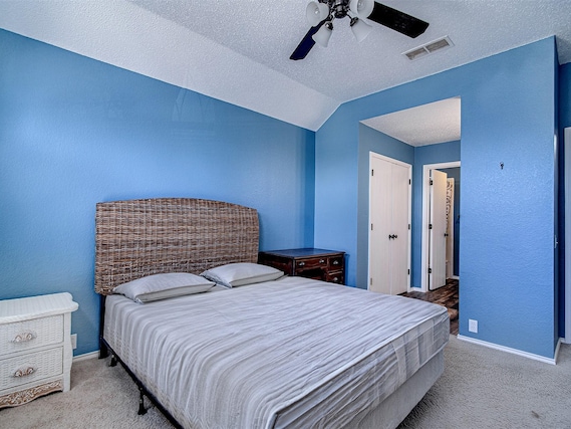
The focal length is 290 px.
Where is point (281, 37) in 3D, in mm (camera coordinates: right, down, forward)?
(-38, -1588, 2610)

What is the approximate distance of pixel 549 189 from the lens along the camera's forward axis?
2565mm

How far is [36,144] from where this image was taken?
2.16 m

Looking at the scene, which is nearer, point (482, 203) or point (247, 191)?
point (482, 203)

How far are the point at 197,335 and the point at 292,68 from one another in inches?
113

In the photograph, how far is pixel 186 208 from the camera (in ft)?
9.49

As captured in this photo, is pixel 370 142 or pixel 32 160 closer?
pixel 32 160

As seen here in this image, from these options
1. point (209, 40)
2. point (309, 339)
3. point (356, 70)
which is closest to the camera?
point (309, 339)

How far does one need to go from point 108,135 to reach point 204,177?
3.17 ft

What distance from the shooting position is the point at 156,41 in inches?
98.6

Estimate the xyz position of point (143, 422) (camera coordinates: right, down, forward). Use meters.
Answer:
(-0.83, 1.20, 1.66)

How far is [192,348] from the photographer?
1352 mm

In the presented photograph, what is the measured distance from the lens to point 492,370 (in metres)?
2.38

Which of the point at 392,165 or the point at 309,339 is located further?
the point at 392,165

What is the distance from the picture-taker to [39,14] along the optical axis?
2056 millimetres

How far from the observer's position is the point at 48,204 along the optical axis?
7.28 feet

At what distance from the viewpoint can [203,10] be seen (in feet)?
7.45

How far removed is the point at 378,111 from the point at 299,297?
8.79 ft

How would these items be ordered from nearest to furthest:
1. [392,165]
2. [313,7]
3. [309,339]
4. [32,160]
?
[309,339] < [313,7] < [32,160] < [392,165]

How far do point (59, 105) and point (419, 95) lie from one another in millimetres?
3548

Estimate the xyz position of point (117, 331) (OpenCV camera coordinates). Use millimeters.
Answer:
(-1187, 824, 2025)

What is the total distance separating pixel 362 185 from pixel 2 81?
12.1ft

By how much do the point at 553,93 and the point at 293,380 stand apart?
3199mm
